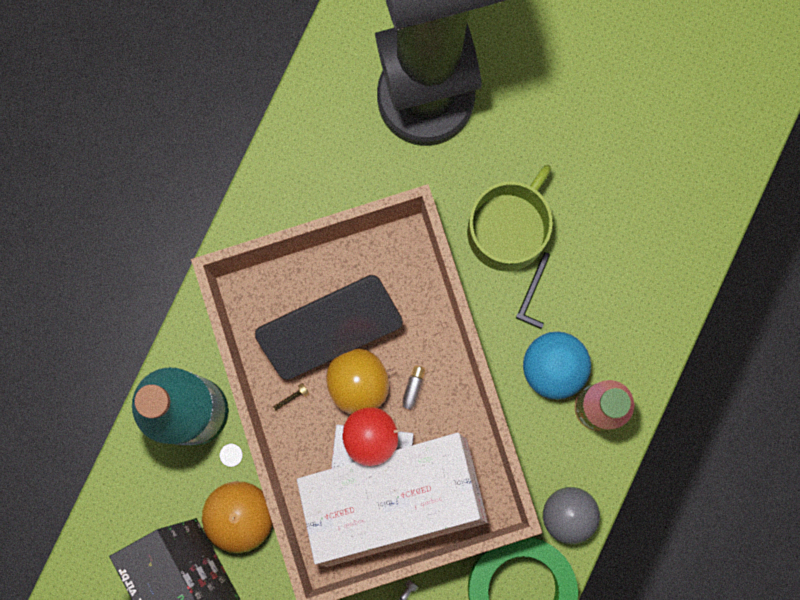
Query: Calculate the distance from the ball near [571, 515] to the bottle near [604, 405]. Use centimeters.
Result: Approx. 15 centimetres
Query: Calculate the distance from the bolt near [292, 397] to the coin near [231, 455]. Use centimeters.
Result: Approx. 9 centimetres
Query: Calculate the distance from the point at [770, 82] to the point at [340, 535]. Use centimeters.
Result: Approx. 70 centimetres
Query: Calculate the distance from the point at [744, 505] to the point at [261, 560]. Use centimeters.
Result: Approx. 96 centimetres
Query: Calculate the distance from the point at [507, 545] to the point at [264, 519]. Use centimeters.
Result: Approx. 26 centimetres
